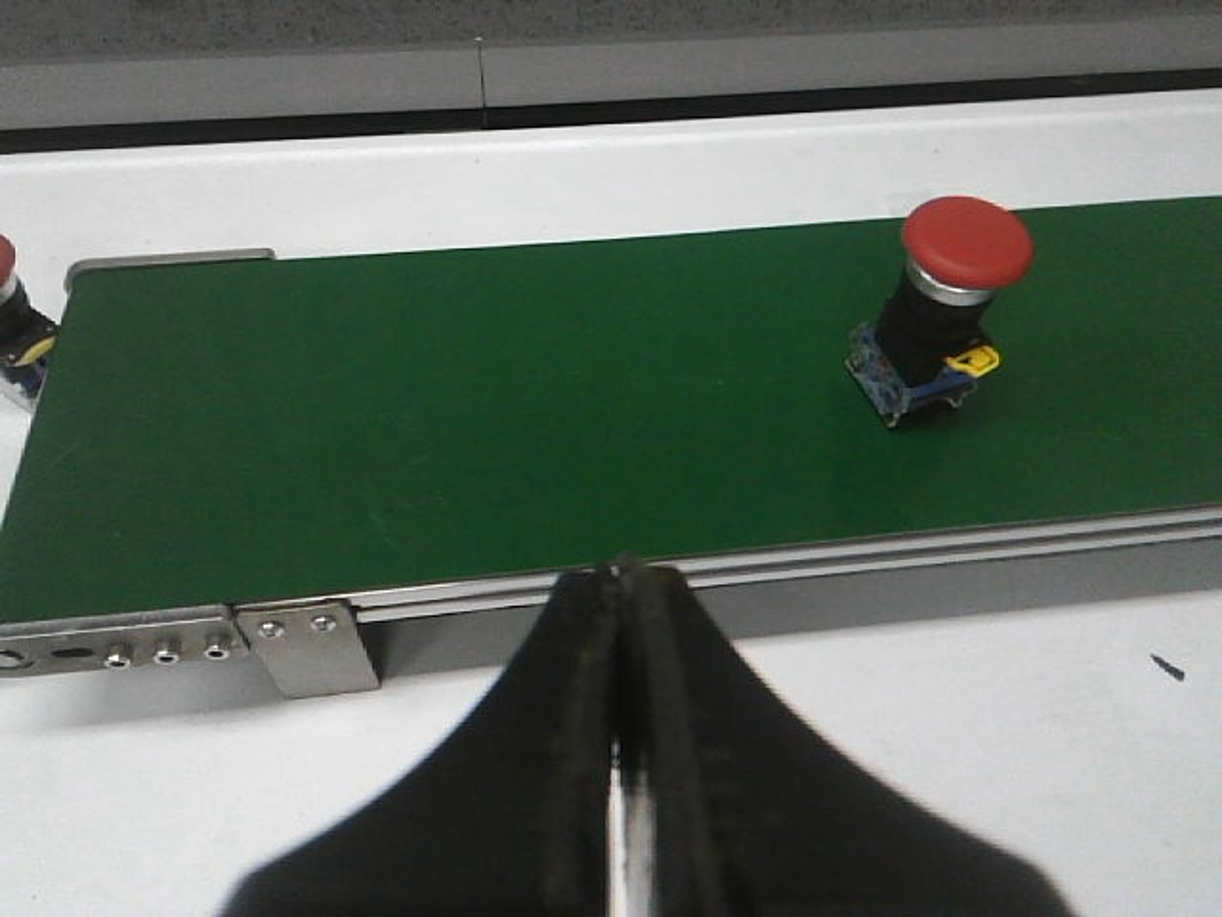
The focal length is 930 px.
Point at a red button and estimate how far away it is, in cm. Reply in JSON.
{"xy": [969, 243], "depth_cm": 28.0}
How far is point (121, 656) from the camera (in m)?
0.284
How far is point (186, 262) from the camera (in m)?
0.368
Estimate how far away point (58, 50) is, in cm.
46.3
